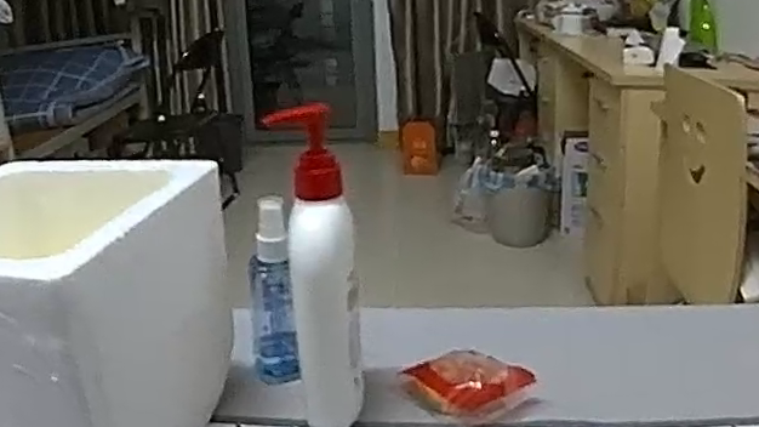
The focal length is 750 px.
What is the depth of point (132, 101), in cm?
353.2
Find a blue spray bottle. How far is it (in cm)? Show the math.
Pixel: (275, 353)
Endpoints: (261, 198), (279, 383)
Apparent size = sqrt((279 - 261)**2 + (383 - 198)**2) = 186 px
Actual size ~ 13.0 cm
Depth = focal length * actual size / apparent size = 750 * 13.0 / 186 = 52.4 cm
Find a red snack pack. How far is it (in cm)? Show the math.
Pixel: (471, 386)
Endpoints: (409, 367), (520, 402)
Apparent size = sqrt((520 - 409)**2 + (402 - 367)**2) = 116 px
Actual size ~ 7.7 cm
Depth = focal length * actual size / apparent size = 750 * 7.7 / 116 = 49.8 cm
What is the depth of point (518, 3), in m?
3.604
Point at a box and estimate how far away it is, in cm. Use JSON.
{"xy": [53, 309], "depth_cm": 30.7}
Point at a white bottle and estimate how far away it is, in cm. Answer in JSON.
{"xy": [323, 222], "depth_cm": 41.3}
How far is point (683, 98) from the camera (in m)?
1.175
